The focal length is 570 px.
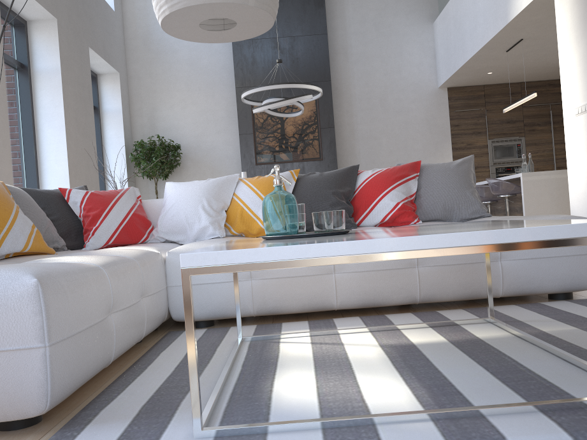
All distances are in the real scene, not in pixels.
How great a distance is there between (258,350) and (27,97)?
539 cm

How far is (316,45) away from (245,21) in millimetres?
6458

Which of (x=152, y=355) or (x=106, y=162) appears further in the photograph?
(x=106, y=162)

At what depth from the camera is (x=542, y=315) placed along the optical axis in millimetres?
2455

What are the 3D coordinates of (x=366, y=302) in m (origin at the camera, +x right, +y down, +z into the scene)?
(0.36, 0.41, 2.79)

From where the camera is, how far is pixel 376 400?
4.89 feet

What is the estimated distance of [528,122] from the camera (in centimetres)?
917

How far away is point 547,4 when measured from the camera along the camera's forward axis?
18.6ft

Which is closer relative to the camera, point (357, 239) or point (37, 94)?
point (357, 239)

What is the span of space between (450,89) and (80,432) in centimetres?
876

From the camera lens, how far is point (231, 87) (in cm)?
917

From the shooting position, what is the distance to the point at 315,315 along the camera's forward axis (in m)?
2.98

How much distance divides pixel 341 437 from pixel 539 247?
2.08 ft

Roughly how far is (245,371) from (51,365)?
653 millimetres

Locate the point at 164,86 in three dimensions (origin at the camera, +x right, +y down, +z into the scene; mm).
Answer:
(-2092, -2154, 9162)

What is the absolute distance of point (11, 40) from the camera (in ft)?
20.6

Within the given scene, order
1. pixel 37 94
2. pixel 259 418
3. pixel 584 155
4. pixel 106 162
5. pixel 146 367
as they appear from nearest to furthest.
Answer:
1. pixel 259 418
2. pixel 146 367
3. pixel 584 155
4. pixel 37 94
5. pixel 106 162

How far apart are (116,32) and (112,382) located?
7.92 m

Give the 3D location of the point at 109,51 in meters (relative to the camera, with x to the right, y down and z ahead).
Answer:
(-2.69, -2.48, 8.32)

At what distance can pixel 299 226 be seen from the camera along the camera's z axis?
82.0 inches

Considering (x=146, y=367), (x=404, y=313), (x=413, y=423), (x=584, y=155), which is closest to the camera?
(x=413, y=423)

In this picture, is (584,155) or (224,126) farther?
(224,126)

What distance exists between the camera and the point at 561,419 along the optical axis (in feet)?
4.12
